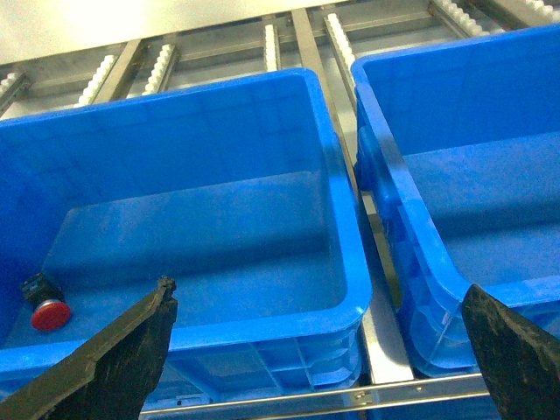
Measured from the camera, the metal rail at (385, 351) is 342 millimeters away.
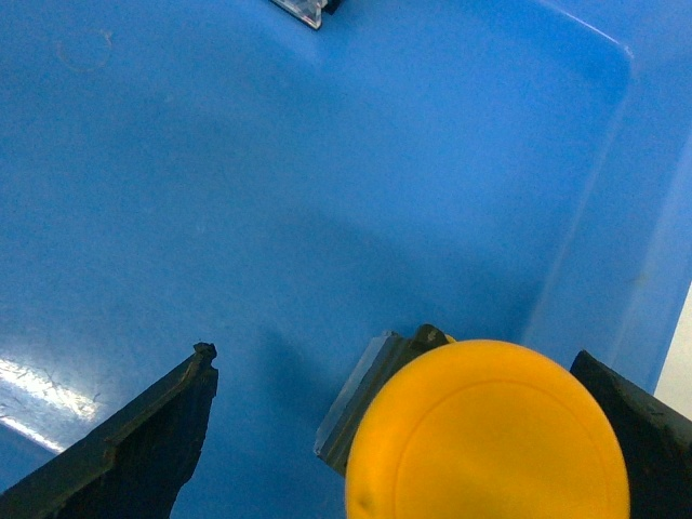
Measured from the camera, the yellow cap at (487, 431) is 64 millimeters away.
